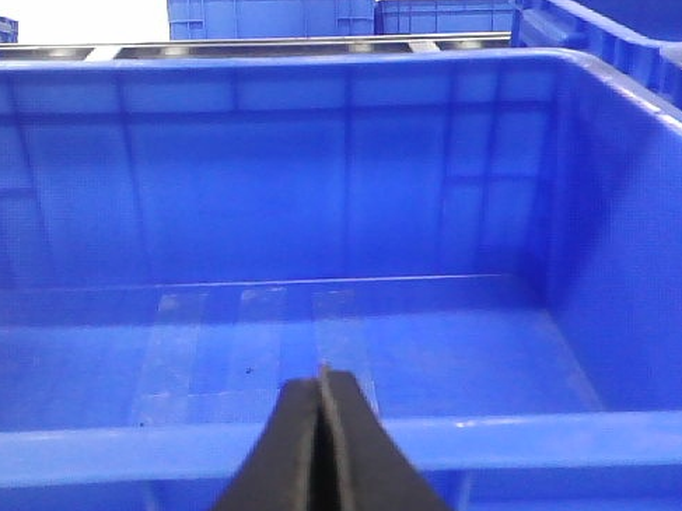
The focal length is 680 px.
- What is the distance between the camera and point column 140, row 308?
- 44.6 cm.
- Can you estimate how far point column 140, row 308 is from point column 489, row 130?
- Roughly 24.9 cm in a straight line.
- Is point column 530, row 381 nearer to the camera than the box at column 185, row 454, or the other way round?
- Going with the box at column 185, row 454.
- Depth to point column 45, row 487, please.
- Point column 45, row 487 sits about 15.4 cm away.
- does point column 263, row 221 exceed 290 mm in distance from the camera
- yes
